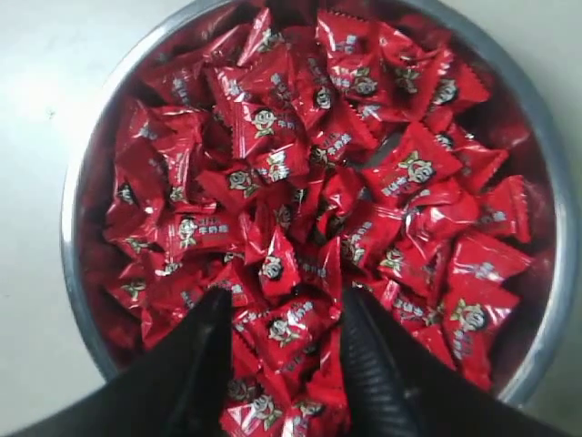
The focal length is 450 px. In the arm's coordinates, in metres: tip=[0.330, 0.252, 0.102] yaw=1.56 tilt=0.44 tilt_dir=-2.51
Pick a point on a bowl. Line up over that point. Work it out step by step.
Bowl: at (514, 122)
Where the gripper would land: (338, 265)
Gap right in the picture ≈ 0.073 m
Gap up in the picture ≈ 0.065 m
Picture right, in the arm's axes = (cos(yaw), sin(yaw)) = (cos(1.56), sin(1.56)) = (0.011, 1.000)
Picture up, in the arm's axes = (-sin(yaw), cos(yaw)) = (-1.000, 0.011)
Move = gap right × picture right + gap up × picture up = 0.073 × (0.011, 1.000) + 0.065 × (-1.000, 0.011) = (-0.064, 0.074) m
Target = tip + move = (0.330, 0.252) + (-0.064, 0.074) = (0.266, 0.326) m
Length of the move = √((-0.064)² + 0.074²) = 0.098 m
Already lined up (within 0.02 m)? 0.098 ≥ 0.02, so no
